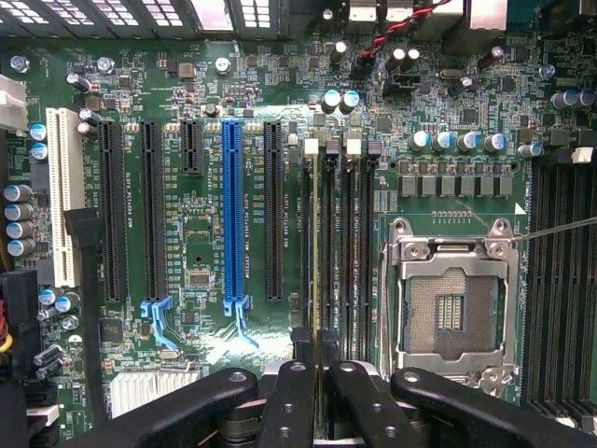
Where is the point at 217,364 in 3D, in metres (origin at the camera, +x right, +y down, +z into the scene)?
(-0.043, 0.074, 0.199)

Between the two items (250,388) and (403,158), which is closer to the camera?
(250,388)

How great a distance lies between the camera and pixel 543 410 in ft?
0.654

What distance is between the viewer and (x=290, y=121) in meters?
0.191

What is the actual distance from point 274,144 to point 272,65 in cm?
4.2

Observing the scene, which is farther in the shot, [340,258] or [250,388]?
[340,258]

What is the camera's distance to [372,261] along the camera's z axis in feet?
0.645

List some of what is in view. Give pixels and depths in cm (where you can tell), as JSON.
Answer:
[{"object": "ram", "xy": [315, 261]}, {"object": "motherboard", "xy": [204, 280], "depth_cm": 19.5}, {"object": "empty CPU socket", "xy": [450, 308], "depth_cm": 19.9}]

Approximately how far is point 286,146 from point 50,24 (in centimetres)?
12.4

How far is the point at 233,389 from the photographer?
0.095 meters

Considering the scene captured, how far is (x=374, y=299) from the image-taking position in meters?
0.199

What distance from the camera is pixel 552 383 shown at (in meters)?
0.205

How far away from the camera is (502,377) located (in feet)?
0.660

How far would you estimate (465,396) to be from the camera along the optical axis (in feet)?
0.308

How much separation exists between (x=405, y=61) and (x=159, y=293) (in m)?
0.171

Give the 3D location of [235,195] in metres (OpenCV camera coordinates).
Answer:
(-0.031, -0.017, 0.186)

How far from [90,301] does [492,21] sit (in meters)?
0.235

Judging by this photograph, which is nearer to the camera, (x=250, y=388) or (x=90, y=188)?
(x=250, y=388)
